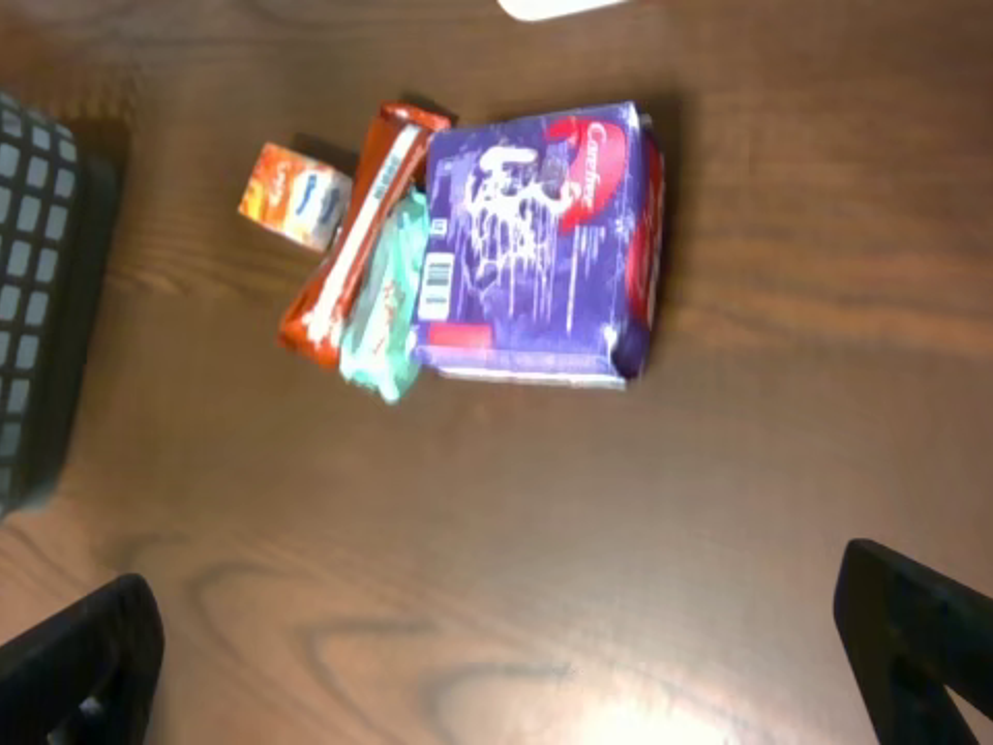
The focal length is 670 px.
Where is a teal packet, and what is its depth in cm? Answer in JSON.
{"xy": [381, 369], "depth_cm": 38.1}
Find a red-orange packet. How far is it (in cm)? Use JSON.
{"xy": [404, 127], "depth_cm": 42.4}
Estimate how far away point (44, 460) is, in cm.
57.5
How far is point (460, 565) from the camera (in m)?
0.386
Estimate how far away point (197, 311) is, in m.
0.527
